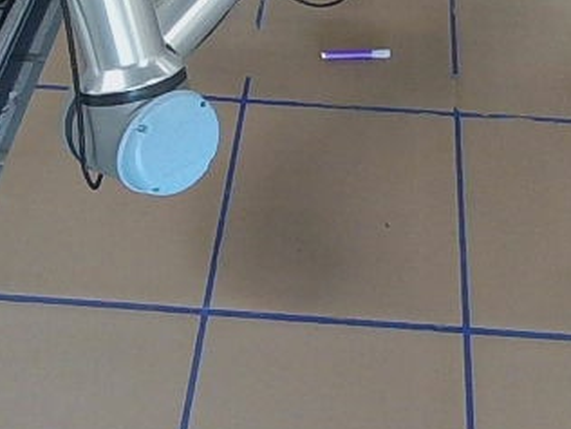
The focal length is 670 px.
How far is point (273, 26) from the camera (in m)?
1.366
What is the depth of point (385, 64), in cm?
131.0
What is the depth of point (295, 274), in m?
1.060
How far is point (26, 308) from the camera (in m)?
1.030
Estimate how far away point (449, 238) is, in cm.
109.5
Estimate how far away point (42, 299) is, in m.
1.035
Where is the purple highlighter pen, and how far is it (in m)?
(367, 55), 1.316 m
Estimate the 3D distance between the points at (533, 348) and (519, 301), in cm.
7.3
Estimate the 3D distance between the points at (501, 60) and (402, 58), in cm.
19.5
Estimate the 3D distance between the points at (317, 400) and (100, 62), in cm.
57.4
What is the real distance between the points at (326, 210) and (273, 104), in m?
0.249
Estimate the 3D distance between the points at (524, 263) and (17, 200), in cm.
85.2
